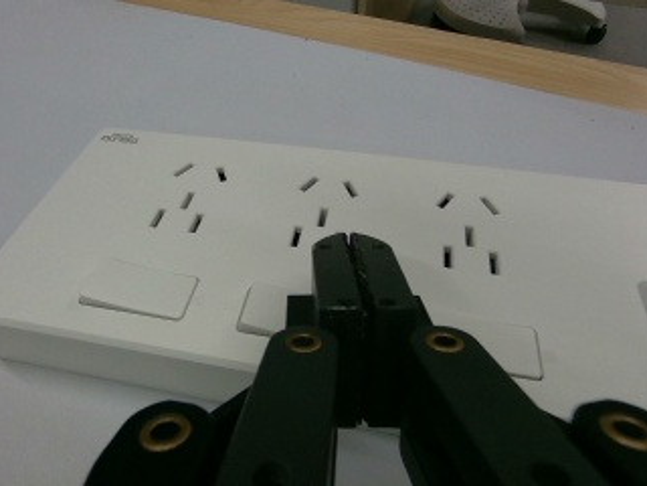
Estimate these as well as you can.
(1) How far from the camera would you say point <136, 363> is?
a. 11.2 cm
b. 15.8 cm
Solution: a. 11.2 cm
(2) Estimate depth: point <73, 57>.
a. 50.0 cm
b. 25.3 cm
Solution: b. 25.3 cm
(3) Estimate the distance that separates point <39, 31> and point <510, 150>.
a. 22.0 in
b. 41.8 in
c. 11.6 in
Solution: c. 11.6 in
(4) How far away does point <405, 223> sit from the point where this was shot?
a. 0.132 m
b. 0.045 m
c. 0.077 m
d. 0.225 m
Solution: a. 0.132 m
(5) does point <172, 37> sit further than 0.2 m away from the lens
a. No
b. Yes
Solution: b. Yes
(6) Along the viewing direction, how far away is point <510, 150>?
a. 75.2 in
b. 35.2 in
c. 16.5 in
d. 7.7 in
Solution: d. 7.7 in
